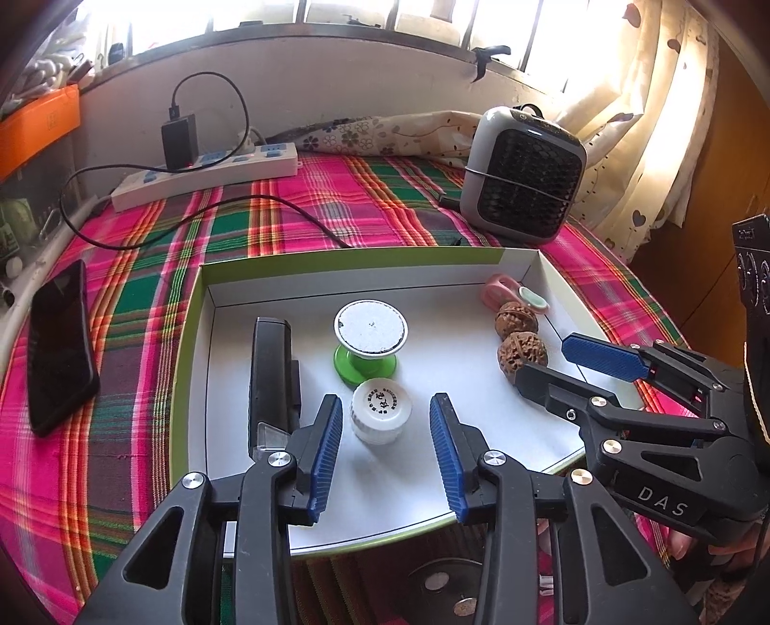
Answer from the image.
Question: Hey, how wide's the white cap in m? Return JSON.
Answer: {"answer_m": 0.025}

Question: Estimate depth: the white cap. Answer in m. Return JSON.
Answer: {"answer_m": 0.123}

